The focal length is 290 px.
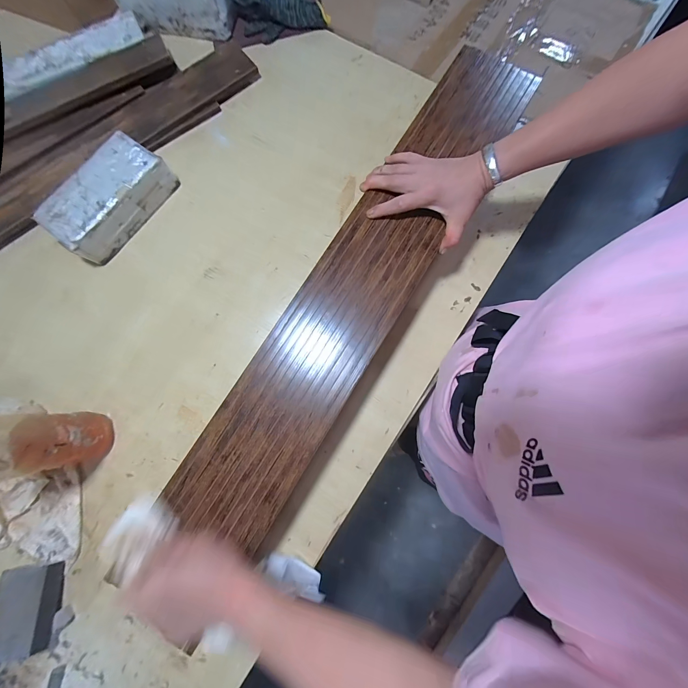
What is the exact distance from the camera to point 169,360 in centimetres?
47.9

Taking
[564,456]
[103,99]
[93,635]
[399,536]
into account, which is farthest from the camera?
[399,536]

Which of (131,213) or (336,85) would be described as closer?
(131,213)

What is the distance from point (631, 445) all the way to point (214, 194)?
0.63 m

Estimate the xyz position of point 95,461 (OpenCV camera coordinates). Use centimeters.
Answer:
(-38.1, 18.1, 45.2)

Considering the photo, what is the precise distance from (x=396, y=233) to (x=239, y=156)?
1.165 ft

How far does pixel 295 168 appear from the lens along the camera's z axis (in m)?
0.55

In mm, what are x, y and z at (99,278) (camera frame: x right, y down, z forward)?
(-427, -115, 515)

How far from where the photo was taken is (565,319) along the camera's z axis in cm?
22.4

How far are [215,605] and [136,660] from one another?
26.6 cm

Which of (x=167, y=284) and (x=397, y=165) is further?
(x=167, y=284)

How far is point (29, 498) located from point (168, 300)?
0.35 metres

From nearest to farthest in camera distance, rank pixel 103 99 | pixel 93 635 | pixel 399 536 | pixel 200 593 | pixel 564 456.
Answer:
pixel 564 456
pixel 200 593
pixel 93 635
pixel 103 99
pixel 399 536

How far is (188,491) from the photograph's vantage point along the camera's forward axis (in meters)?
0.36

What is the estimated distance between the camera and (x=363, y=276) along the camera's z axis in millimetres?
401

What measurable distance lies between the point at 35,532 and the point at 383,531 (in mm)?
1062

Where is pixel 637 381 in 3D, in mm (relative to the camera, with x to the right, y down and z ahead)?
(166, 21, 166)

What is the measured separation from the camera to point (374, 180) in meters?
0.41

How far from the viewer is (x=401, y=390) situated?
17.73 inches

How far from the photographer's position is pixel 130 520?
1.109 ft

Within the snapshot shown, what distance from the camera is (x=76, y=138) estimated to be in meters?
0.54

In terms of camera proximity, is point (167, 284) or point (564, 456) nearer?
point (564, 456)

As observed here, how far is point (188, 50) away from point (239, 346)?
0.62 meters
